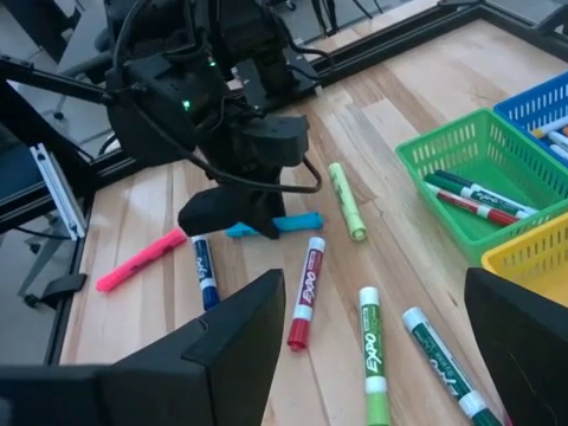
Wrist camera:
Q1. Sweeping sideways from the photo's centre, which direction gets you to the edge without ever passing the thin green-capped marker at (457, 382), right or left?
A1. Left.

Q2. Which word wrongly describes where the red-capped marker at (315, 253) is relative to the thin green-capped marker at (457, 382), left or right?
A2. Right.

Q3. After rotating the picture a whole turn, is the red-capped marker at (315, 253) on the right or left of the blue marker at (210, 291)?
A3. Right.

